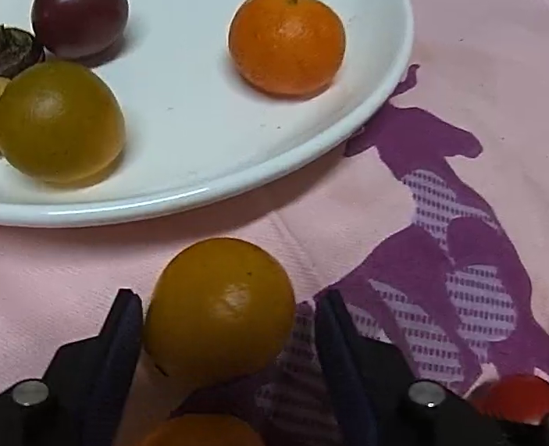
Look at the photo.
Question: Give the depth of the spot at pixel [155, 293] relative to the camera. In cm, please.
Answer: 11.8 cm

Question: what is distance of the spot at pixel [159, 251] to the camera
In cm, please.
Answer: 14.7 cm

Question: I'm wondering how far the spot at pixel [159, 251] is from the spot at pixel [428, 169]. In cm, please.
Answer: 10.3 cm

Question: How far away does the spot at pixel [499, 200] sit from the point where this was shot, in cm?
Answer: 17.6 cm

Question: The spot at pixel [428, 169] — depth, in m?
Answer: 0.177 m

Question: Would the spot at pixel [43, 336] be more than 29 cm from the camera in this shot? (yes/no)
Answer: no

